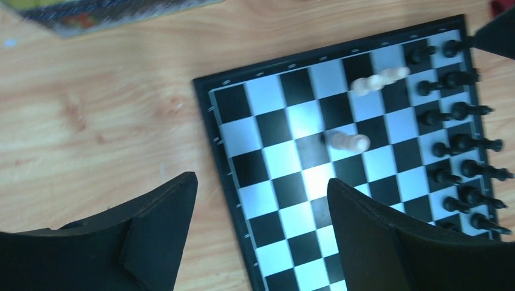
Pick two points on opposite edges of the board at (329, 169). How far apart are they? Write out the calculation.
Real size ≈ 28.1 cm
Endpoints: (225, 195), (483, 132)
Apparent size = sqrt((483 - 225)^2 + (195 - 132)^2) = 266 px
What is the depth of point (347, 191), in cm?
11.6
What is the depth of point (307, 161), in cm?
25.6
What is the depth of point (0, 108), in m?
0.23
